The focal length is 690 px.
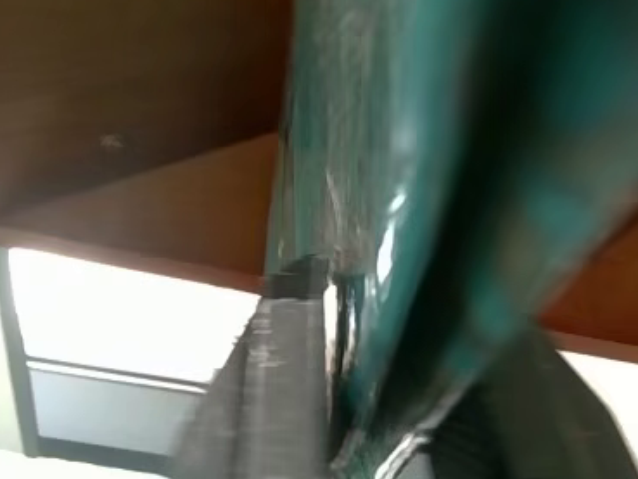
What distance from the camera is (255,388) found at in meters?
0.067

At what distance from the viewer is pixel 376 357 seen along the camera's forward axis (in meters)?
0.073

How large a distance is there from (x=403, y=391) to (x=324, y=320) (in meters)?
0.011

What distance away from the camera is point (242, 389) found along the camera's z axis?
0.223 ft

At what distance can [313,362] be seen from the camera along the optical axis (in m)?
0.068

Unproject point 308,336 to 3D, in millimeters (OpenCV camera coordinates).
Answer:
(-1, 10, 70)

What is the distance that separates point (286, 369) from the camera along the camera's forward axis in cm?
6.8

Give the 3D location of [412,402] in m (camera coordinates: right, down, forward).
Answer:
(0.010, 0.017, 0.073)

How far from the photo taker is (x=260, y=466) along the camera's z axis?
0.063 m

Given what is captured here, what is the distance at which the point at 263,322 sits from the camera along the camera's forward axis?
7.3 cm

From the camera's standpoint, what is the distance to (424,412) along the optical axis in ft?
0.238

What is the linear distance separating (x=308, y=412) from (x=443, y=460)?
0.058 ft

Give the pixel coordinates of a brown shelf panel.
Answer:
(14,23)
